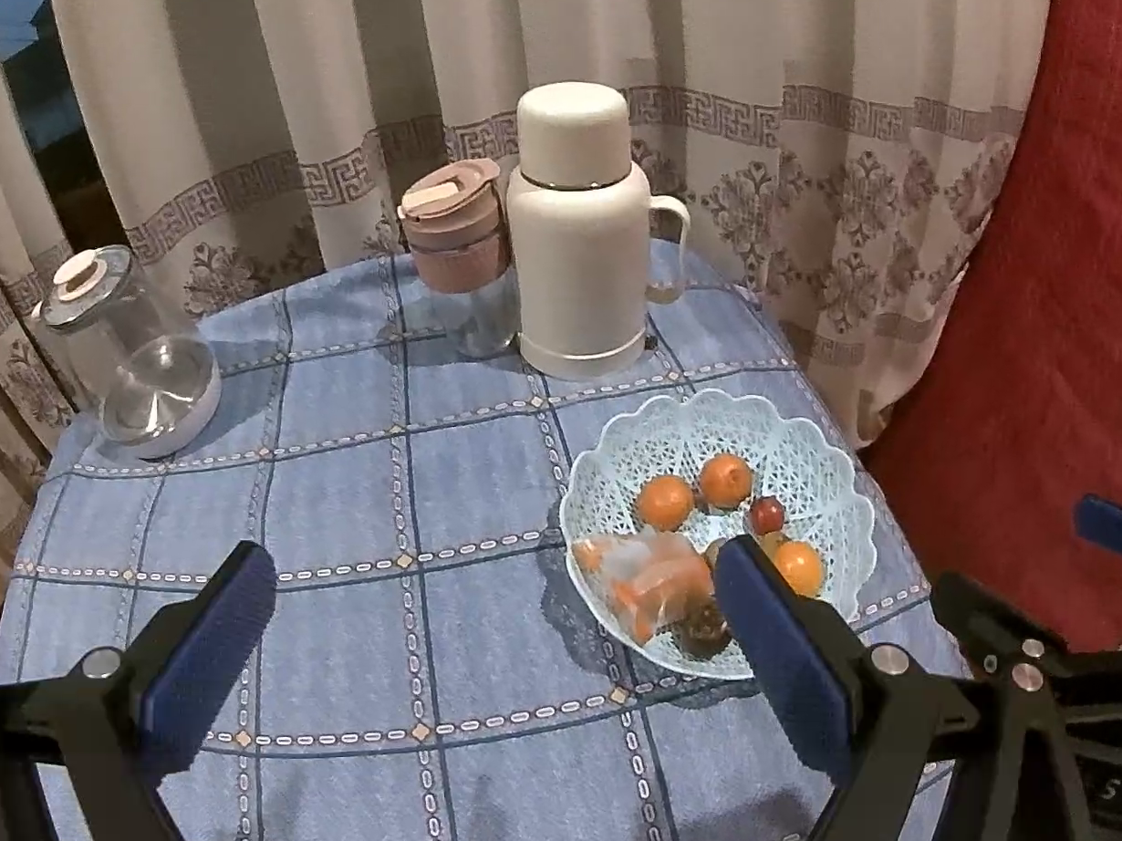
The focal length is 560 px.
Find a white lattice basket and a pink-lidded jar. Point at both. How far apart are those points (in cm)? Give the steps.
White lattice basket: at (670, 435), depth ≈ 41.2 cm
Pink-lidded jar: at (451, 212), depth ≈ 42.2 cm
Difference in the image plane ≈ 23.9 cm
Depth difference = 42.2 - 41.2 = 1.0 cm
Distance = √(difference in the image plane² + depth difference²) = √(23.9² + 1.0²) = 23.9 cm
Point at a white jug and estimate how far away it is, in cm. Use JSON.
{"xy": [578, 201], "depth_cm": 39.8}
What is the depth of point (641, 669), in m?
0.32
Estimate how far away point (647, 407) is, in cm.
40.4
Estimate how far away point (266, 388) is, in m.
0.55
